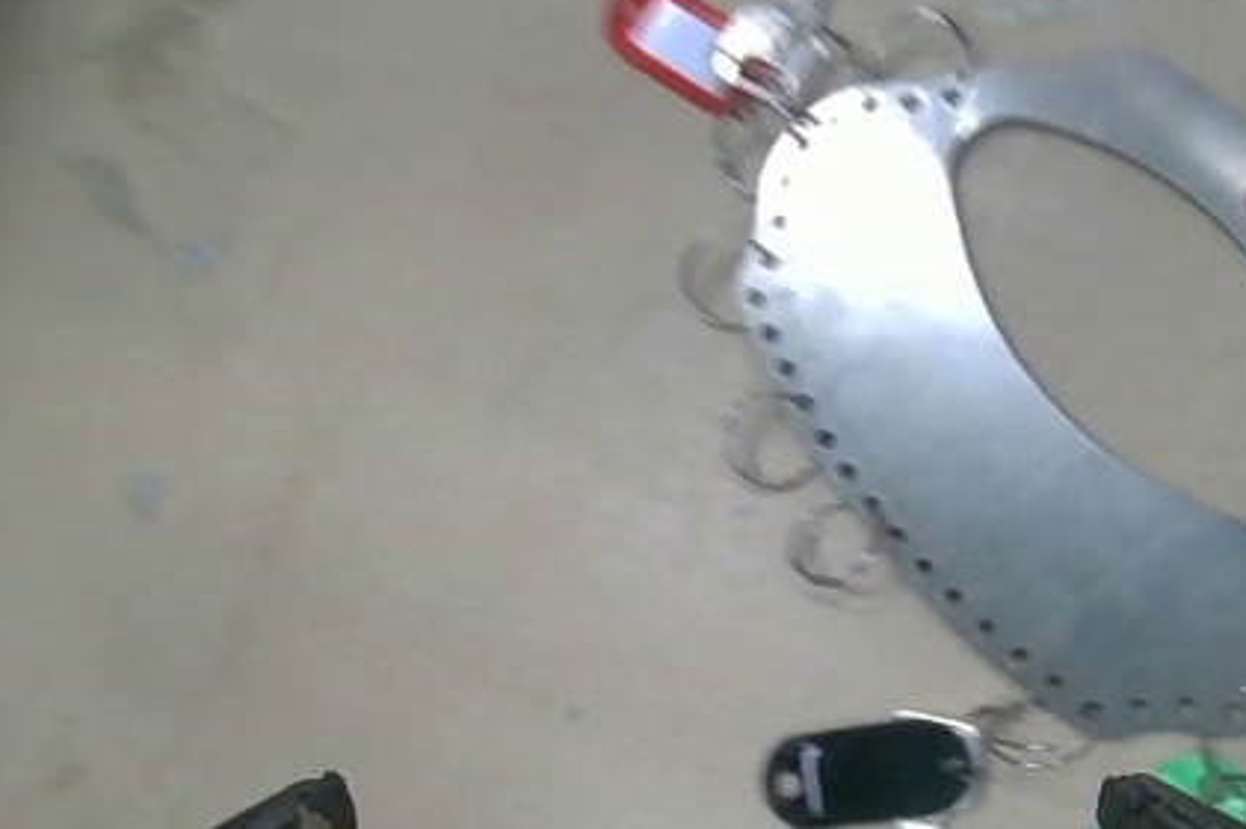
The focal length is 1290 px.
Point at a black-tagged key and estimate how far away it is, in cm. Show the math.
Location: (880, 771)
Endpoints: (764, 782), (984, 758)
Size in pixels = sqrt((984 - 764)^2 + (782 - 758)^2) = 221 px
Real size ≈ 5.2 cm
Distance = focal length * real size / size in pixels = 1290 * 5.2 / 221 = 30.4 cm
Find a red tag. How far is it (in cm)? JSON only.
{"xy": [661, 22], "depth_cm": 32.6}
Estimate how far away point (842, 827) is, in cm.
29.5
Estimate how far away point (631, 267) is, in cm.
32.5
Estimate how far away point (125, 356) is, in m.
0.378
